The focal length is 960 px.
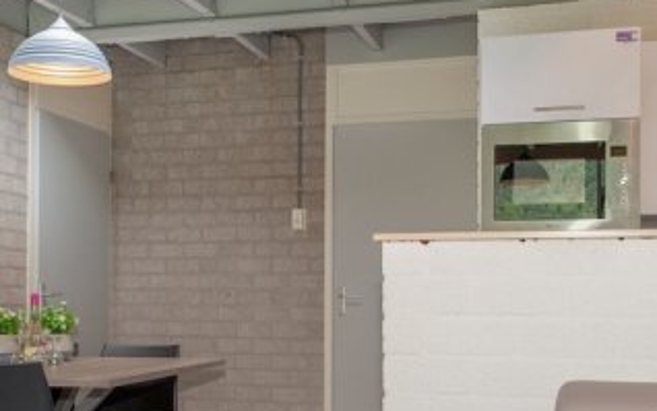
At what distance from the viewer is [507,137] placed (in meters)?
4.10

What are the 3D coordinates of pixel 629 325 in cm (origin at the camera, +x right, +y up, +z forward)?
(76, -30, 246)

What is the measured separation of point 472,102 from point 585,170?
1.98 meters

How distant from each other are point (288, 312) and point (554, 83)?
2.70 metres

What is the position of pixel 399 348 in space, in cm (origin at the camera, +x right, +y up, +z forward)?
(19, -38, 255)

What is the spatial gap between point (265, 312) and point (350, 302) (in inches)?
23.2

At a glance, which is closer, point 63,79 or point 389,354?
point 389,354

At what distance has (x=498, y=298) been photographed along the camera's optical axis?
2524 millimetres

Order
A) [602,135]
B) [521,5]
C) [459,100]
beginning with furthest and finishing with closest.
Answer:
[459,100]
[521,5]
[602,135]

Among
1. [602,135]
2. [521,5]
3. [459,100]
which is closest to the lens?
[602,135]

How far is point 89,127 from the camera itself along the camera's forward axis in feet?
20.3

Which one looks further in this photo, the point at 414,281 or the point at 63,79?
the point at 63,79

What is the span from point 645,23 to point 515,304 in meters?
2.39

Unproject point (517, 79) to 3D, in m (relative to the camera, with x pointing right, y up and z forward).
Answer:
(0.77, 0.51, 4.08)

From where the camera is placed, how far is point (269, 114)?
633cm

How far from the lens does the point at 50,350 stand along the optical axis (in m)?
4.17

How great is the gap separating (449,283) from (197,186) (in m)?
4.06

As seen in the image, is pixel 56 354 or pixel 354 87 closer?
pixel 56 354

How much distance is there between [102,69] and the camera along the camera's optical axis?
159 inches

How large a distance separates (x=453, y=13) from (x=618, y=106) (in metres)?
1.37

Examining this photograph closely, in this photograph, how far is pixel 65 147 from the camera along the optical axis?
5847 millimetres

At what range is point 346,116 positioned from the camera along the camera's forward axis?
611cm

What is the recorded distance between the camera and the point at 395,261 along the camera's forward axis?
2.58 m
